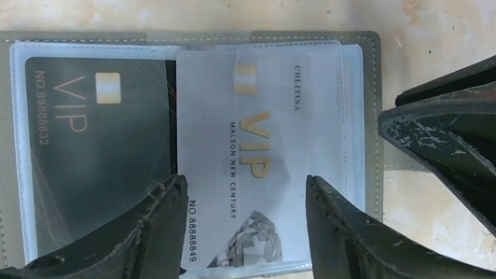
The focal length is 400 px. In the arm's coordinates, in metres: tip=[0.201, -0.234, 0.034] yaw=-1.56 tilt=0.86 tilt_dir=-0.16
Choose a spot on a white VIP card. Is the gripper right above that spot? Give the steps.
White VIP card: pixel (267, 96)
Going straight down, the gripper lands at: (241, 183)
Offset right in the image ≈ 0.010 m
Offset up in the image ≈ 0.034 m
Image right, in the arm's axes = (cos(yaw), sin(yaw)) = (cos(-1.56), sin(-1.56)) = (0.011, -1.000)
Image up, in the arm's axes = (-sin(yaw), cos(yaw)) = (1.000, 0.011)
Move = offset right × image right + offset up × image up = 0.010 × (0.011, -1.000) + 0.034 × (1.000, 0.011) = (0.034, -0.010) m
Target = tip + move = (0.201, -0.234) + (0.034, -0.010) = (0.235, -0.244) m
Length of the move = √(0.034² + (-0.010)²) = 0.035 m
Lined up (within 0.02 m)? 0.035 ≥ 0.02, so no
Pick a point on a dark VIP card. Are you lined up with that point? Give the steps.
Dark VIP card: pixel (100, 101)
Going straight down, the gripper lands at: (241, 183)
Offset right in the image ≈ -0.052 m
Offset up in the image ≈ 0.032 m
Image right, in the arm's axes = (cos(yaw), sin(yaw)) = (cos(-1.56), sin(-1.56)) = (0.011, -1.000)
Image up, in the arm's axes = (-sin(yaw), cos(yaw)) = (1.000, 0.011)
Move = offset right × image right + offset up × image up = -0.052 × (0.011, -1.000) + 0.032 × (1.000, 0.011) = (0.031, 0.052) m
Target = tip + move = (0.201, -0.234) + (0.031, 0.052) = (0.232, -0.182) m
Length of the move = √(0.031² + 0.052²) = 0.061 m
Lined up (within 0.02 m)? 0.061 ≥ 0.02, so no
